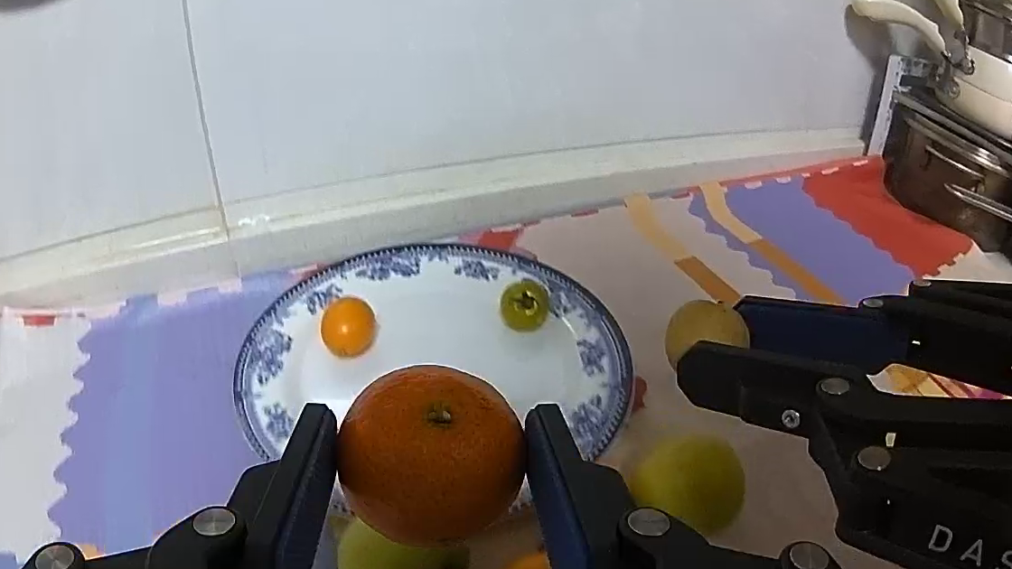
Should the small orange citrus go left or right if it is to be horizontally centred in this photo?
A) left
B) right
B

Going by the photo, to move the blue-and-white patterned porcelain plate at [582, 332] to where the yellow-green apple is, would you go right or left?
A) left
B) right
A

In camera depth, does carrying the small olive-green fruit at [525, 305] to the yellow-green apple take it farther from the lens or closer to the lens?
A) farther
B) closer
B

Imagine someone sliding the small orange citrus over to the small olive-green fruit at [525, 305]. Right or left, in the image?
A) right
B) left
A

When the yellow-green apple is moved over to the small orange citrus, does it end up farther from the camera or closer to it?
A) closer
B) farther
B

On screen, must the small orange citrus move down or up to reach the yellow-green apple?
A) down
B) up
A

